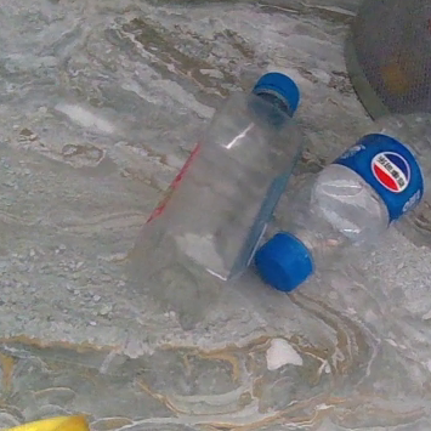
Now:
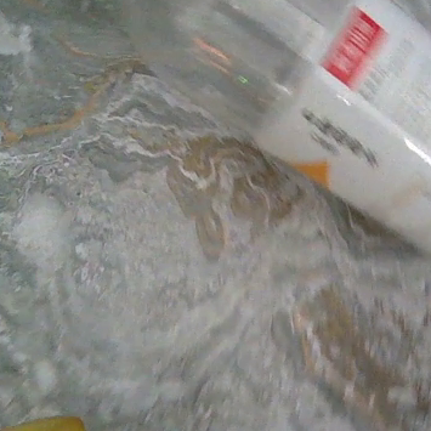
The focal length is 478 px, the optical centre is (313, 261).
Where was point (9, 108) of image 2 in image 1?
out of view
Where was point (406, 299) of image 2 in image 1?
[196, 26]
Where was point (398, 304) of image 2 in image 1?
[192, 28]
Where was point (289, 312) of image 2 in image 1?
[115, 29]
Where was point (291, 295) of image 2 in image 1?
[114, 21]
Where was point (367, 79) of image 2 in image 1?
out of view
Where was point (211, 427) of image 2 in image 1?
[81, 79]
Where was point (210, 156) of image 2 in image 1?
out of view
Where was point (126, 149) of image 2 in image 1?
out of view
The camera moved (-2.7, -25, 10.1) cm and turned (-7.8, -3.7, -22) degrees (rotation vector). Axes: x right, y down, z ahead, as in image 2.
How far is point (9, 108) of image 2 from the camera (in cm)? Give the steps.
Same point in image 1: out of view, so can't triangulate
Depth by eye ≈ 15.3 cm
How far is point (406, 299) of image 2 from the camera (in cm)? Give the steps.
Same point in image 1: (196, 26)
Lens distortion: small
Without the rotation = (196, 26) rotated by (7.8, 3.7, 22) degrees = (335, -81)
Parallax in y = -81 - 299 = -380 px
Pixels from centre = -81 - 261 = -342 px
Depth = (focal length × move down - pixels from centre × move ahead) / parallax = (478 × (-25) - (-342) × 10.1) / (-380) = (-11950 - (-3454.2)) / (-380) = -8495.8 / (-380) = 22.4 cm
